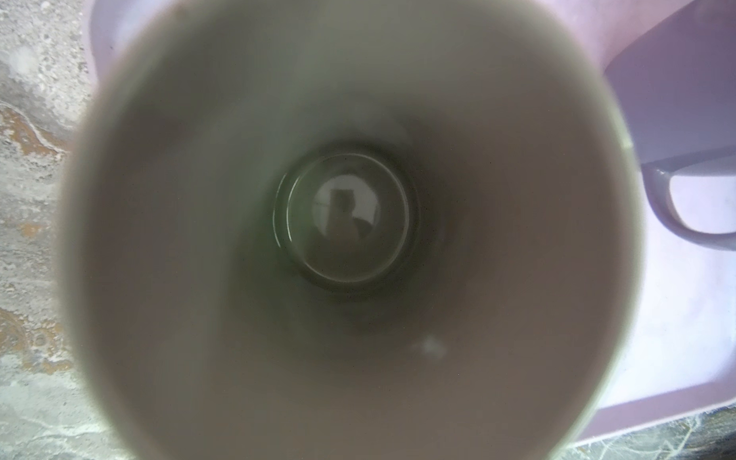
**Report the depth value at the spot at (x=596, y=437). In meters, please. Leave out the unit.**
0.173

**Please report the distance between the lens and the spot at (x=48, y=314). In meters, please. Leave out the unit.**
0.135

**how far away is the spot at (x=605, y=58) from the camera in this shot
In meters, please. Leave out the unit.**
0.163

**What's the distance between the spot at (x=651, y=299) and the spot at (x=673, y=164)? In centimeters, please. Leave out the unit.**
9.2

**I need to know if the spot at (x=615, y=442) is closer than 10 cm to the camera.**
No.

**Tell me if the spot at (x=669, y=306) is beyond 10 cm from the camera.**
Yes.

